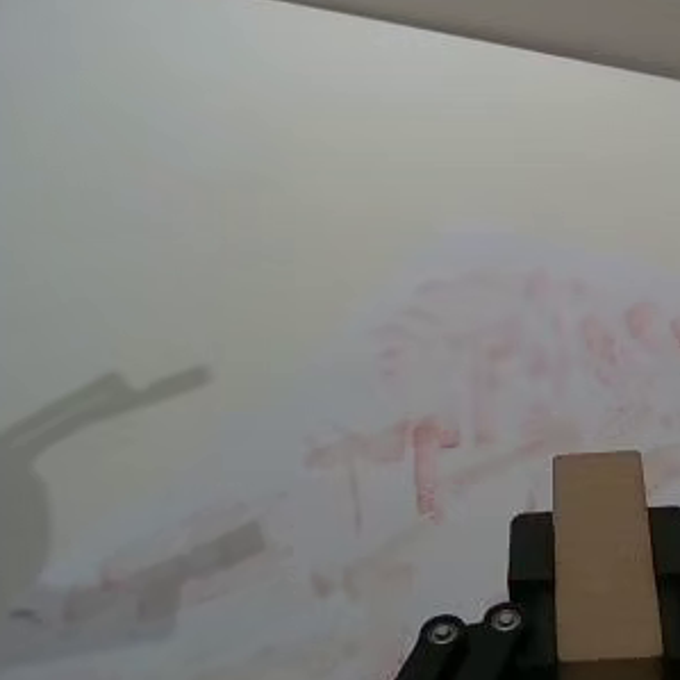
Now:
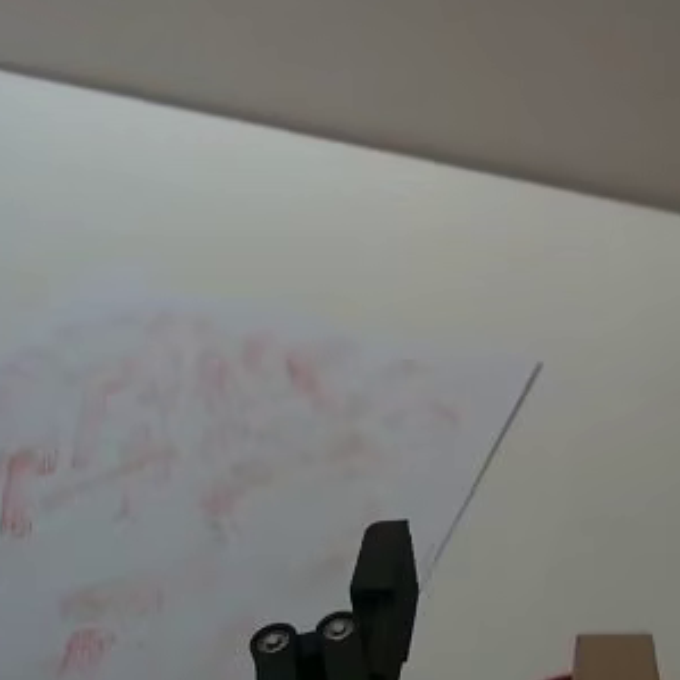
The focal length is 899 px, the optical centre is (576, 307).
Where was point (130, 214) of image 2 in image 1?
[482, 158]
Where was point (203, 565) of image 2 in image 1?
hidden
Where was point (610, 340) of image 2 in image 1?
out of view
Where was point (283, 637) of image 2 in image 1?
on the gripper
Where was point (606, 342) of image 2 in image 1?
out of view
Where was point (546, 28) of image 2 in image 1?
out of view
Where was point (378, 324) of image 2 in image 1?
out of view
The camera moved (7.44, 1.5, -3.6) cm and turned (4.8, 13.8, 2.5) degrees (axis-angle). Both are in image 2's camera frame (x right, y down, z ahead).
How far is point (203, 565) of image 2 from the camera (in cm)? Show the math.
In image 1: hidden, so can't triangulate
Depth ≈ 27.1 cm
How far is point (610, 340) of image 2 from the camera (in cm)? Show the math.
In image 1: out of view, so can't triangulate
Depth ≈ 38.0 cm
